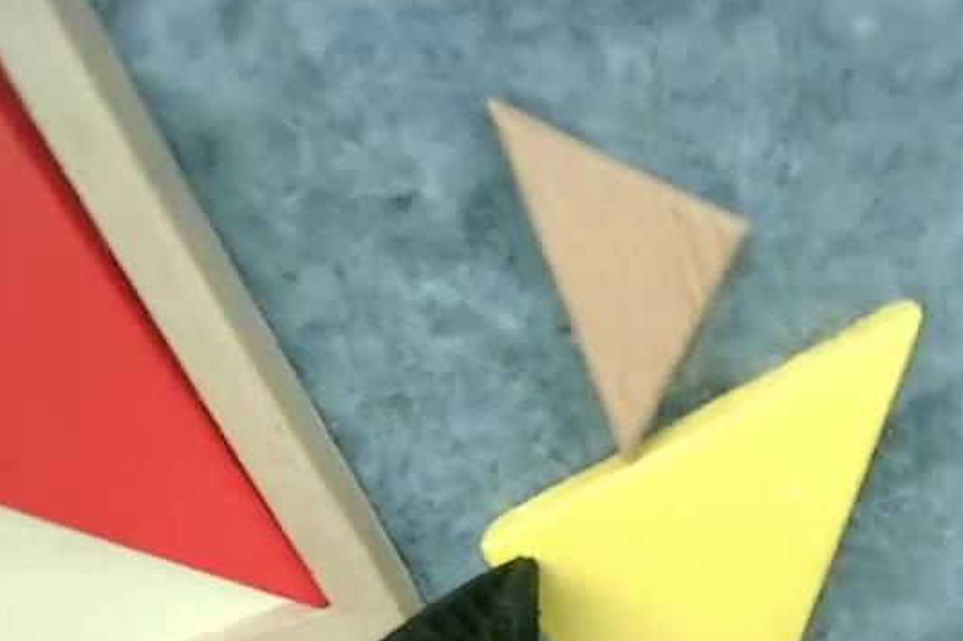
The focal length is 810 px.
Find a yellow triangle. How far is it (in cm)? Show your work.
Position in the image: (685, 557)
Opposite edges: (561, 484), (821, 583)
Size in pixels = sqrt((821 - 561)**2 + (583 - 484)**2) = 278 px
Physical size ~ 3.9 cm
Depth = focal length * physical size / size in pixels = 810 * 3.9 / 278 = 11.4 cm
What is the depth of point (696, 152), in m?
0.104
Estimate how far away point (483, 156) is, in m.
0.106
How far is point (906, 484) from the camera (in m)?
0.118
